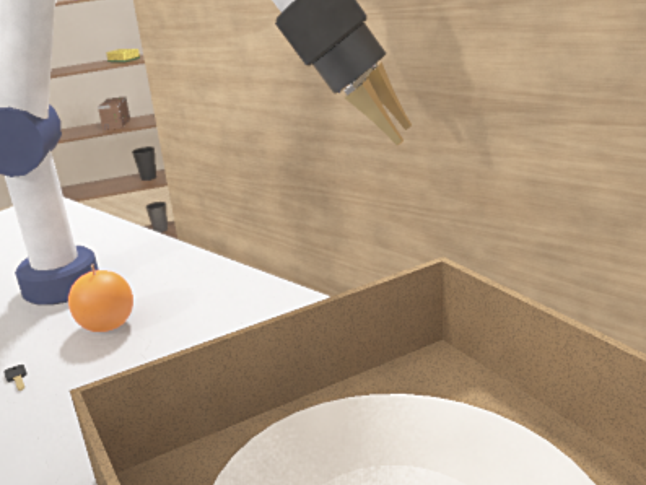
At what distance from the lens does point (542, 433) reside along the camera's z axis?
0.454 meters

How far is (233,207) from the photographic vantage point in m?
1.098

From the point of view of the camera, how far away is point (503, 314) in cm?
49.0

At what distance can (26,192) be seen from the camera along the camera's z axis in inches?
25.20

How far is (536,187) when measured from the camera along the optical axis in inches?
28.45

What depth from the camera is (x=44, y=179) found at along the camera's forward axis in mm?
645

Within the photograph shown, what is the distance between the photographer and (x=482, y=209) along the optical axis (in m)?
0.775

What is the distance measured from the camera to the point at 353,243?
0.934 meters

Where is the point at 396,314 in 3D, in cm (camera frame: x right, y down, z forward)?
(5.6, 5.6, 52.7)

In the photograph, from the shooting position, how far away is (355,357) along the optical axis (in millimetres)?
518
